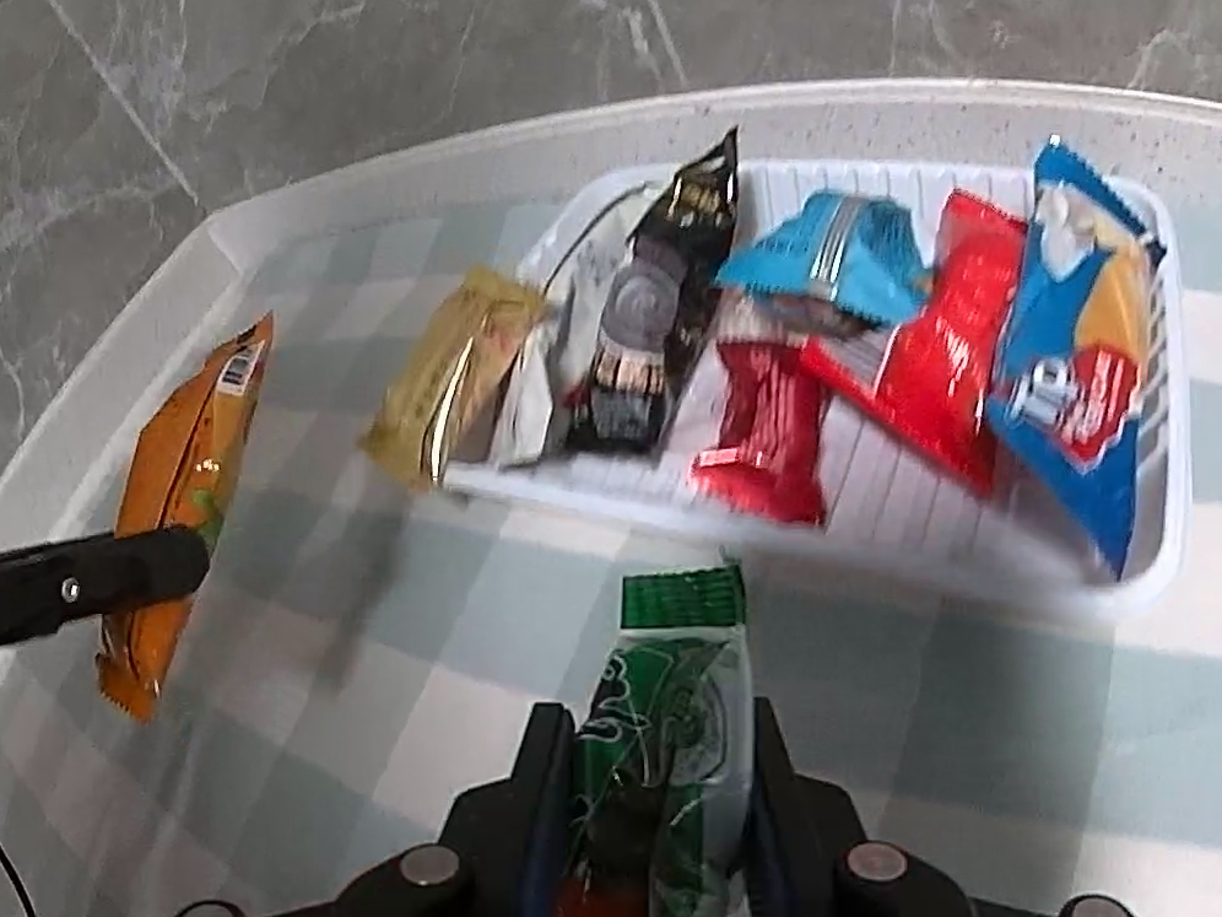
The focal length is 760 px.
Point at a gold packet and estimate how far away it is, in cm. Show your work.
Location: (470, 343)
Opposite edges: (391, 473), (509, 279)
Apparent size = √((509 - 391)² + (473 - 279)²) = 227 px
Physical size ≈ 8.3 cm
Distance = focal length × physical size / apparent size = 760 × 8.3 / 227 = 27.8 cm
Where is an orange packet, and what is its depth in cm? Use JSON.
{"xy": [184, 470], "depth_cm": 20.3}
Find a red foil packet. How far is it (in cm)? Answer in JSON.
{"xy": [763, 464], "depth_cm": 22.2}
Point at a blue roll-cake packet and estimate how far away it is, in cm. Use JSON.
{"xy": [844, 265], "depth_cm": 21.8}
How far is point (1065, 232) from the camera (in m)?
0.18
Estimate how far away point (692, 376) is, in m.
0.28
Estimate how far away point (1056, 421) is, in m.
0.16
